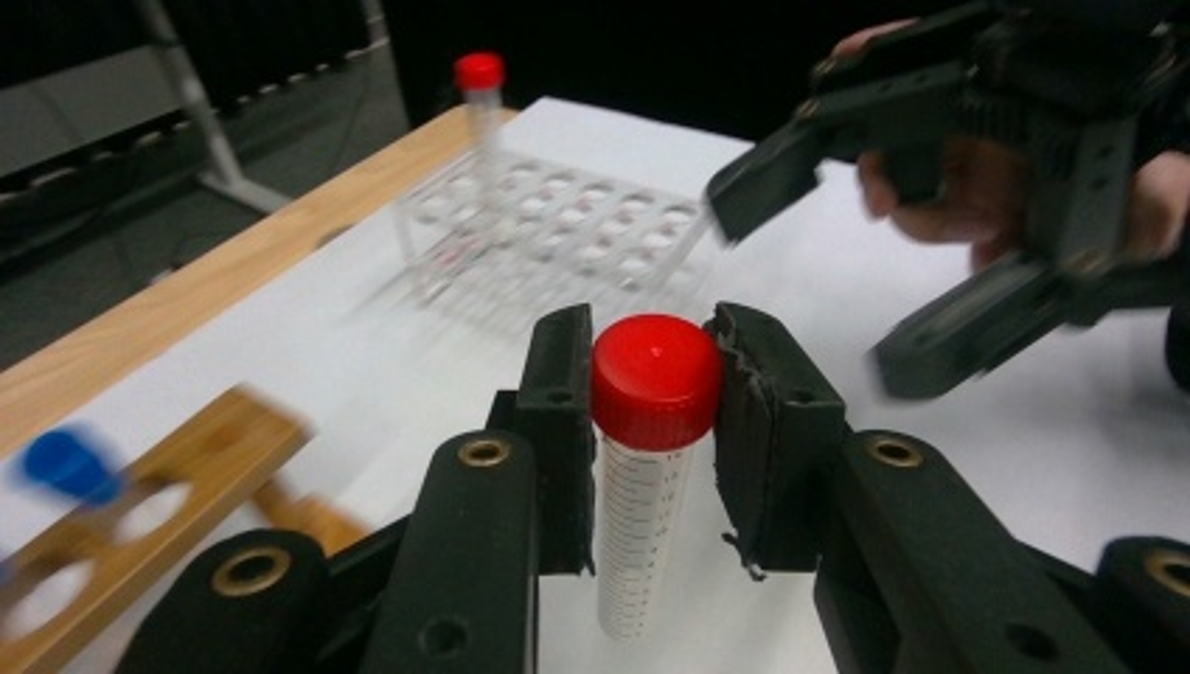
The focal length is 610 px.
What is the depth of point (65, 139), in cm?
135.7
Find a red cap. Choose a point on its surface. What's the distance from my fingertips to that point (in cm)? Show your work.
Where the fingertips would meet: pixel (647, 378), depth ≈ 11.4 cm
Red cap: pixel (655, 360), depth ≈ 8.5 cm
Ahead = object depth - fingertip depth = 8.5 - 11.4 = -2.9 cm
Right of the fingertips ≈ -0.1 cm
Down from the fingertips ≈ -0.4 cm
Distance = sqrt(ahead^2 + right^2 + down^2) = sqrt((-2.9)^2 + (-0.1)^2 + (-0.4)^2) = 2.9 cm
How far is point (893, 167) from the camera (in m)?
0.198
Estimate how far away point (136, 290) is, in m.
1.375
